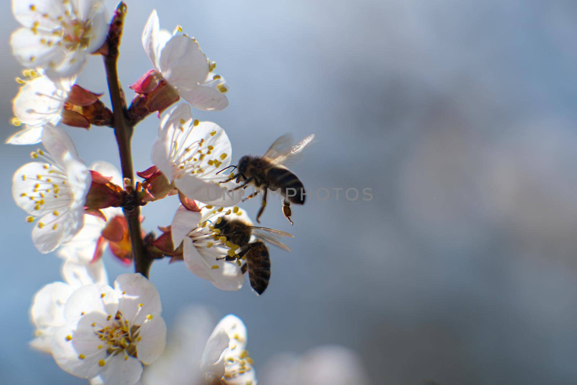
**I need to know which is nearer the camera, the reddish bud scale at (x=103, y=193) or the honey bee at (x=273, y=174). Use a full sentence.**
In the comparison between the reddish bud scale at (x=103, y=193) and the honey bee at (x=273, y=174), the closer to the camera is the reddish bud scale.

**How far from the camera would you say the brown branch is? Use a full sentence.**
The brown branch sits 4.0 inches from the camera.

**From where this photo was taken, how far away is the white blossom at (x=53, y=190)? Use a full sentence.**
The white blossom at (x=53, y=190) is at a depth of 4.2 inches.

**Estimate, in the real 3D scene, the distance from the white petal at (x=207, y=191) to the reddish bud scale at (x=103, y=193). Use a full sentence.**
The actual distance between the white petal at (x=207, y=191) and the reddish bud scale at (x=103, y=193) is close to 0.6 inches.

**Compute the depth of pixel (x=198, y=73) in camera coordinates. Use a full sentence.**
The distance from the camera to pixel (x=198, y=73) is 4.1 inches.

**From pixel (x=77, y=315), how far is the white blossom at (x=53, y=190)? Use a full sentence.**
In the real scene, pixel (x=77, y=315) and the white blossom at (x=53, y=190) are separated by 0.8 inches, point to point.

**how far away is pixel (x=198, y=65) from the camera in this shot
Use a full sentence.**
The range from the camera to pixel (x=198, y=65) is 4.1 inches.

